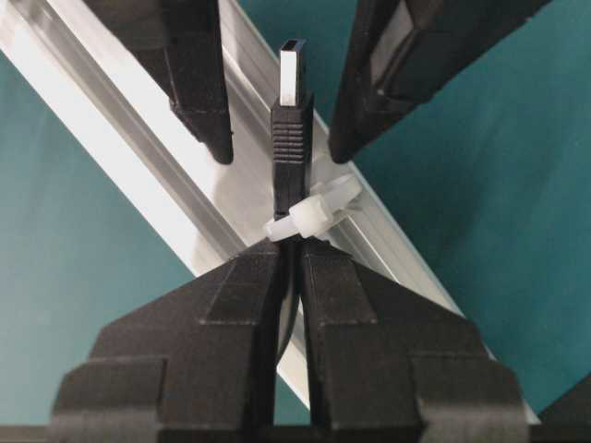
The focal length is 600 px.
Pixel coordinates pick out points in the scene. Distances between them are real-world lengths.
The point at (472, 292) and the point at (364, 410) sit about 17 cm from each other.
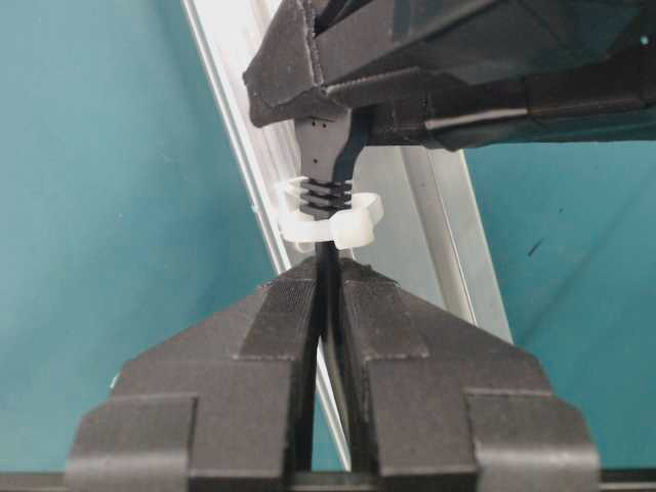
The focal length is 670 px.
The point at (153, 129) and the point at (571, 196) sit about 14 cm from each other.
